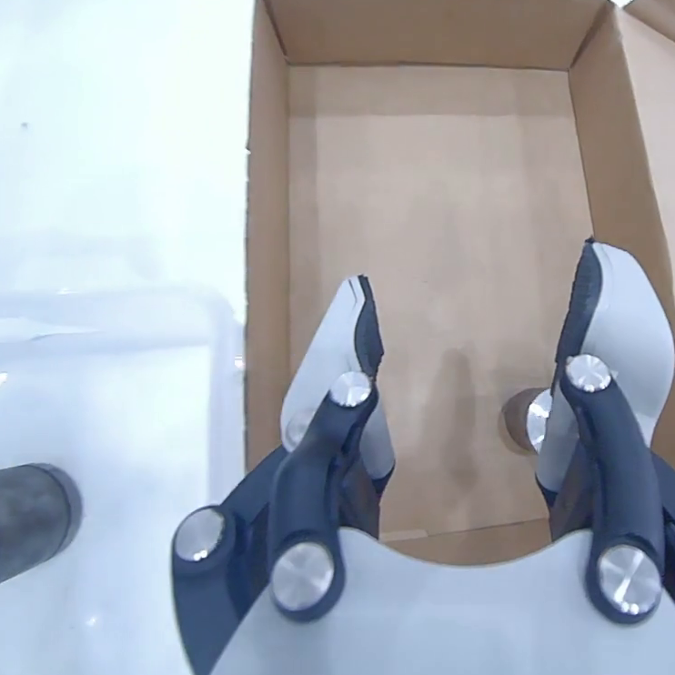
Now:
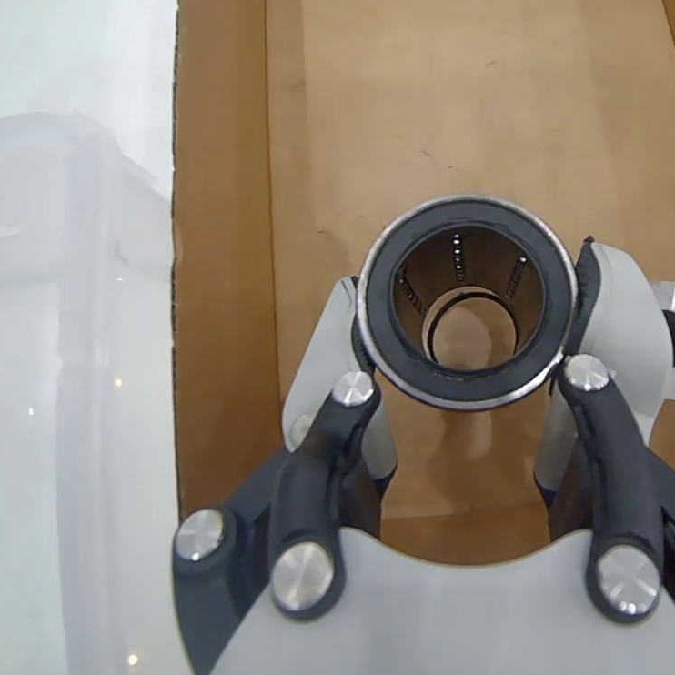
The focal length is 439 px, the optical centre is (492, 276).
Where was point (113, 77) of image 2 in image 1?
[152, 183]
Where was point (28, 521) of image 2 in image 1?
[72, 546]
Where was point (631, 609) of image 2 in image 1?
on the gripper
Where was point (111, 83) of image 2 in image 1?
[151, 187]
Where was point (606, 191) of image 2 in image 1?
[533, 304]
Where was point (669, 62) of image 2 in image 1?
[584, 211]
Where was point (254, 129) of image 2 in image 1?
[279, 247]
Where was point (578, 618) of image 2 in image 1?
on the gripper
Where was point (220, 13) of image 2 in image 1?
[265, 169]
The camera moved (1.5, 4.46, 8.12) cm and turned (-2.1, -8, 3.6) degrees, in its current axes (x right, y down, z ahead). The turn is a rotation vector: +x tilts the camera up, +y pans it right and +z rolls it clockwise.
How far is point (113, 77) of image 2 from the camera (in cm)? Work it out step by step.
Match in image 1: (152, 183)
Lens distortion: too large to triangulate
Estimated depth ≈ 21.2 cm
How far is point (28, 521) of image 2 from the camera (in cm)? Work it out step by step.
Match in image 1: (72, 546)
Lens distortion: too large to triangulate
Estimated depth ≈ 17.1 cm
